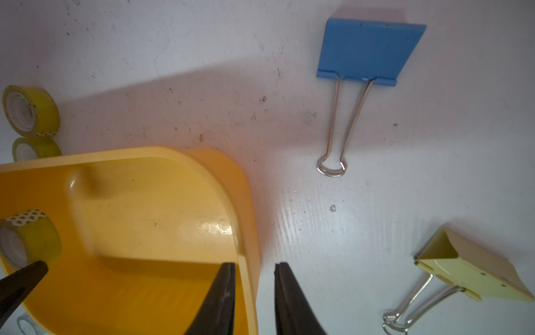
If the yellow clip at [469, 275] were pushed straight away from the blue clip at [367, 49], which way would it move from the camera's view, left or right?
right
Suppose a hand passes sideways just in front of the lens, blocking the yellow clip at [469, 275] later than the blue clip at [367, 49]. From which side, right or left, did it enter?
left
